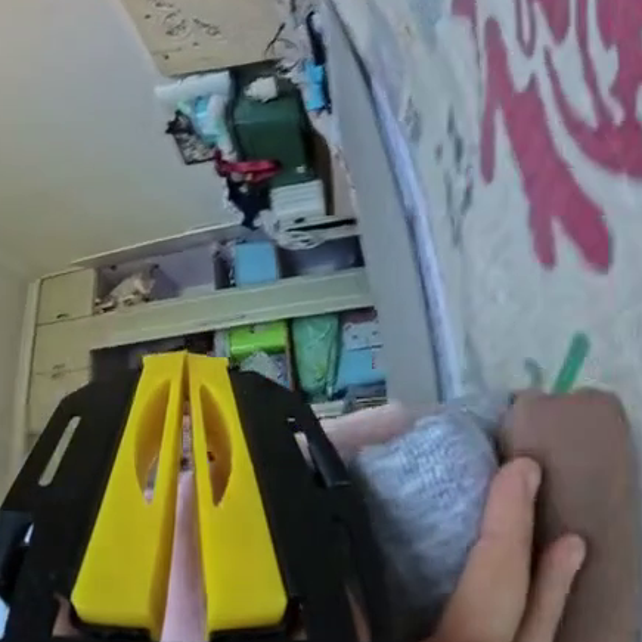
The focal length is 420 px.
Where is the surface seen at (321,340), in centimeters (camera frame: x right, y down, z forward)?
(0.2, 15.3, 352.3)

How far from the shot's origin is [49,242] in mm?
3284

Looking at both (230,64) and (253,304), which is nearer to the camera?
(230,64)

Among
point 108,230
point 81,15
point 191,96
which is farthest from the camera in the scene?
point 108,230

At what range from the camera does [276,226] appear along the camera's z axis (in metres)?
2.721

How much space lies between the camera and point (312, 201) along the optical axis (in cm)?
266.6

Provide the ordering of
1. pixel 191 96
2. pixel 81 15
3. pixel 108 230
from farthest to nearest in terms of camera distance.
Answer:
1. pixel 108 230
2. pixel 191 96
3. pixel 81 15

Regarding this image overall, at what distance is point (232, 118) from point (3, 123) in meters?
1.556

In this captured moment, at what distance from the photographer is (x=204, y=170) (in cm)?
300.2

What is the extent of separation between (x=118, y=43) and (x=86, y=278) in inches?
101.98

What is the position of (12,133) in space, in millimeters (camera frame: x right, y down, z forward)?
(-1954, -1365, 2171)

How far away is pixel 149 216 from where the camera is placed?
331.6 cm

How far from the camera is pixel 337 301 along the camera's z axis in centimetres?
342.9

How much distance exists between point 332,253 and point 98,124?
233.9 centimetres

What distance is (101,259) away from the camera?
3.627 meters

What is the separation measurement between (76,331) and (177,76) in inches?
103.14

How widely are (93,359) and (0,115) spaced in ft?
7.687

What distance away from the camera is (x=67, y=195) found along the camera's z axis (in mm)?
2839

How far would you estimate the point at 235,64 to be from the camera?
2121 mm

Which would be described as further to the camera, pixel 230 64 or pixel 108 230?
pixel 108 230

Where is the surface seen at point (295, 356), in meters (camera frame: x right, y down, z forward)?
(-0.207, 0.292, 3.554)

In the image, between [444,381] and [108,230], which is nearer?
[444,381]

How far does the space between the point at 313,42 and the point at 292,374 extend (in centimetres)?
257.5
